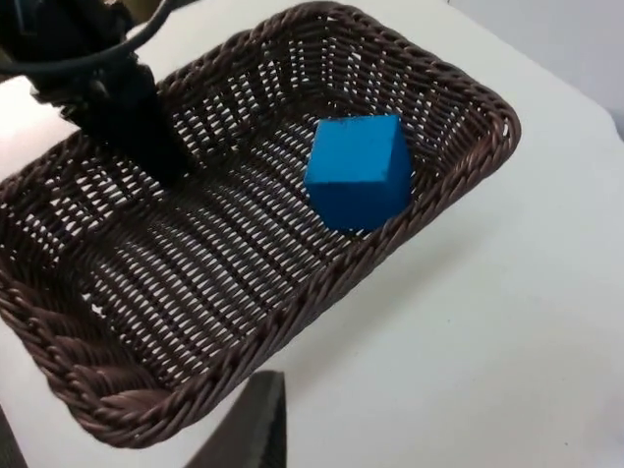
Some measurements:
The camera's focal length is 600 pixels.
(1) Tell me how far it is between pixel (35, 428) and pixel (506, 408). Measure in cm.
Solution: 38.3
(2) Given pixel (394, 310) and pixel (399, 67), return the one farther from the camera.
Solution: pixel (394, 310)
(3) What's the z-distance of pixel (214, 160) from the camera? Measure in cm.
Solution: 45.5
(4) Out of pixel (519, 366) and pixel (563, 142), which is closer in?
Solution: pixel (519, 366)
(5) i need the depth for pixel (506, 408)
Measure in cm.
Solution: 49.1
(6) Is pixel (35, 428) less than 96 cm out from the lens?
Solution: Yes.
